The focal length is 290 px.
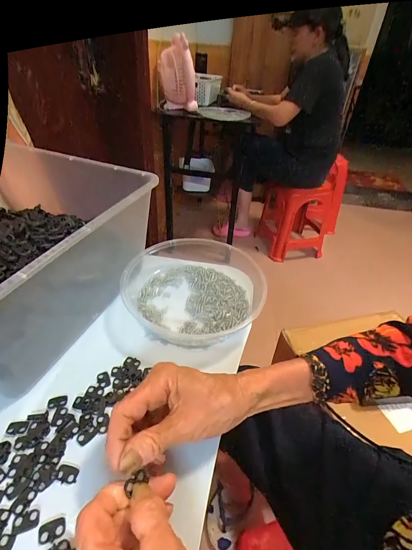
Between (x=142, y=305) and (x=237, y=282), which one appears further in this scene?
(x=237, y=282)

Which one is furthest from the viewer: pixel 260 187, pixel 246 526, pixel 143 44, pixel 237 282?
pixel 260 187

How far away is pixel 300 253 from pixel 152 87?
1.210 meters

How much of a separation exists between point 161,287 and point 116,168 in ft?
0.583

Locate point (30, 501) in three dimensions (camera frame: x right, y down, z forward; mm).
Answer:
(-140, 180, 231)

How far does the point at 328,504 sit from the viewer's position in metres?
0.383

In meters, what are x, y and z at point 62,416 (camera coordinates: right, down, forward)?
(-0.140, 0.138, 0.283)

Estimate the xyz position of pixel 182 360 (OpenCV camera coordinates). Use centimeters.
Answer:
(-2.8, 10.1, 34.4)

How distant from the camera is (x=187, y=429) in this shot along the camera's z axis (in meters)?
0.225

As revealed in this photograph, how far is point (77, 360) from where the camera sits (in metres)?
0.331

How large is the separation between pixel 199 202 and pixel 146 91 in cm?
69.5

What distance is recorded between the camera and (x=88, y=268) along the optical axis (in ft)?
1.303

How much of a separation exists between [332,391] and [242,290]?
7.08 inches

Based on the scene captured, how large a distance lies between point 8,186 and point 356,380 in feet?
1.874

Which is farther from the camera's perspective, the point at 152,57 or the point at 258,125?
the point at 258,125

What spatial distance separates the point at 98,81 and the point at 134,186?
2.966ft

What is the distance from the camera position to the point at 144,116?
4.052 feet

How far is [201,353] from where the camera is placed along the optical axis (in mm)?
348

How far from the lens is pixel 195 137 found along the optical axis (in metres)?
1.456

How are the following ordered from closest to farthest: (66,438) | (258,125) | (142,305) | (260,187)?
(66,438) → (142,305) → (258,125) → (260,187)

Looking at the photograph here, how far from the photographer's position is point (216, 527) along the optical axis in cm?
76.4

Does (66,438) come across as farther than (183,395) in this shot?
Yes

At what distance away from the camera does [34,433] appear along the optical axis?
0.269 metres
